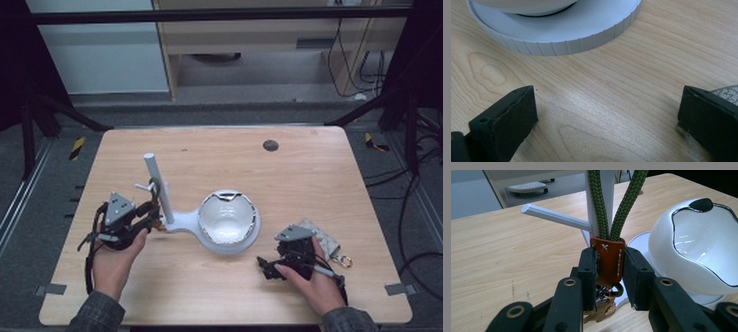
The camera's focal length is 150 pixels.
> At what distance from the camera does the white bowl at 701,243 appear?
24.0 cm
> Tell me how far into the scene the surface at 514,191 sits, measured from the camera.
173.2 cm
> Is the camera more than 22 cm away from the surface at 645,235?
yep
